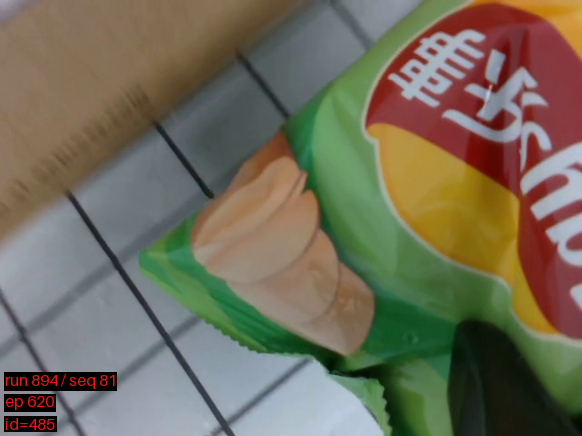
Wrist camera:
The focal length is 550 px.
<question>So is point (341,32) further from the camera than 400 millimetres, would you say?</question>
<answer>No.</answer>
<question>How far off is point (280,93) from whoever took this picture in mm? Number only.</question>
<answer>256</answer>
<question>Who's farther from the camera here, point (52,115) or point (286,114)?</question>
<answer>point (286,114)</answer>
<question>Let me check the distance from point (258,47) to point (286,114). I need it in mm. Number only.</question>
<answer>37</answer>
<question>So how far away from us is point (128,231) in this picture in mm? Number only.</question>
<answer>246</answer>
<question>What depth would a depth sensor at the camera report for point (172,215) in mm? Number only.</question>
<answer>245</answer>
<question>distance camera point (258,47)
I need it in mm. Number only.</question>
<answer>261</answer>
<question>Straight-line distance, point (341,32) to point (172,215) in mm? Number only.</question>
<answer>117</answer>
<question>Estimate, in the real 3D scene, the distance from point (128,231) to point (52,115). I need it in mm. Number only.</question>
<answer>65</answer>
